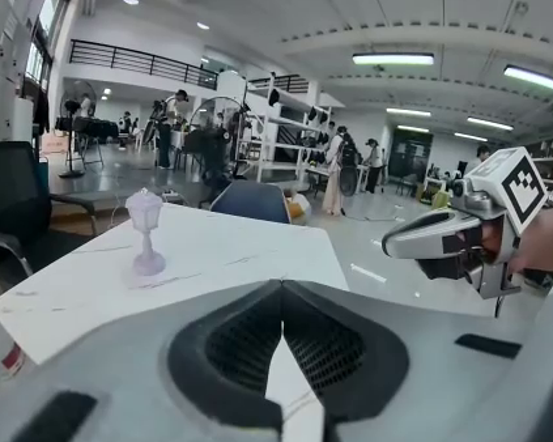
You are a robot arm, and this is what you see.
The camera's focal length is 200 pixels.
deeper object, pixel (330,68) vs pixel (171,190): pixel (330,68)
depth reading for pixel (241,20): 1.97 metres
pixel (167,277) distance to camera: 0.42 metres
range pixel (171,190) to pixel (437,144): 6.16 metres
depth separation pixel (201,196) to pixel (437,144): 1.46 metres
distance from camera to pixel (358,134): 4.46 metres
